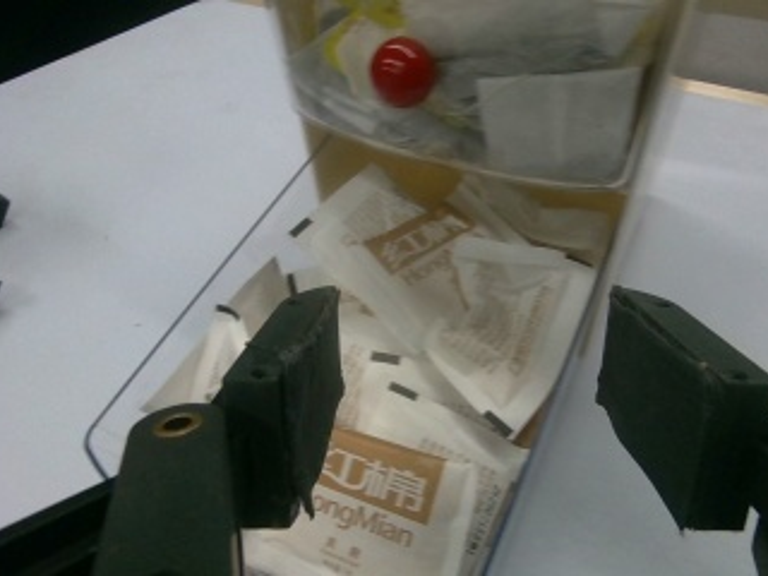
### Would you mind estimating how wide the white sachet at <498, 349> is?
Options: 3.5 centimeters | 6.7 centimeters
3.5 centimeters

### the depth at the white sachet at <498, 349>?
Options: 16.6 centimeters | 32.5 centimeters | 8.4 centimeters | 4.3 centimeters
16.6 centimeters

